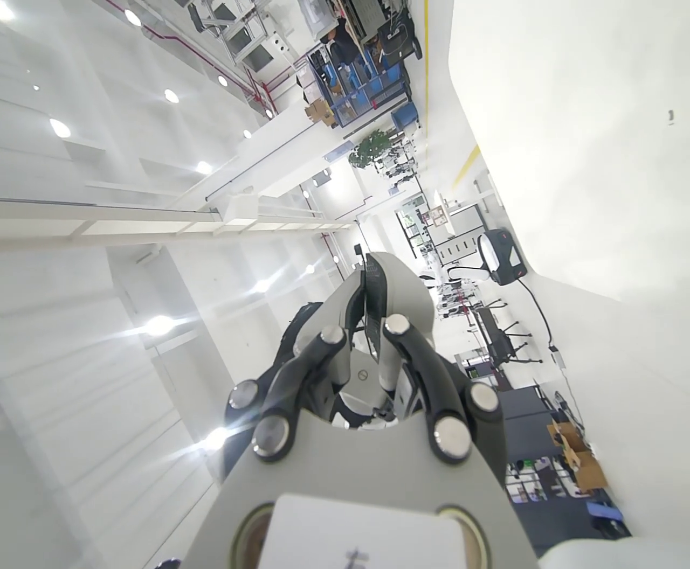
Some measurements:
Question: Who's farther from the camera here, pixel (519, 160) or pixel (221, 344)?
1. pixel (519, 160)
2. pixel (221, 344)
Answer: 2. pixel (221, 344)

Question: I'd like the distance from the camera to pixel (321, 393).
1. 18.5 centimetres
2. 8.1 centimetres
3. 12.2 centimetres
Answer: 2. 8.1 centimetres

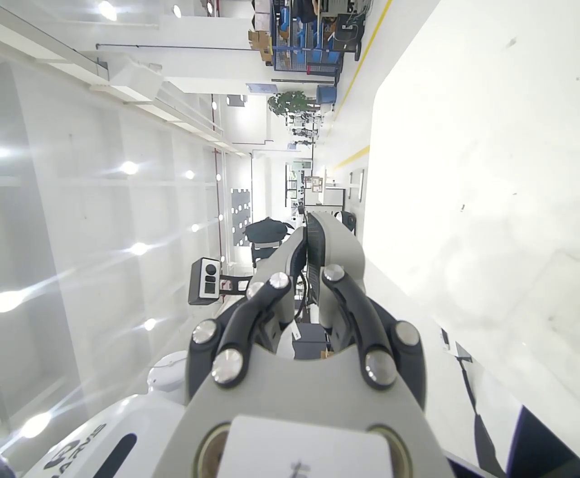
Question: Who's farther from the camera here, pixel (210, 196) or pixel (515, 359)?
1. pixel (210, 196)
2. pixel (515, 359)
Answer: 1. pixel (210, 196)

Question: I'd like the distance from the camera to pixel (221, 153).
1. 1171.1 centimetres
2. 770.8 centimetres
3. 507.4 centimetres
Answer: 2. 770.8 centimetres

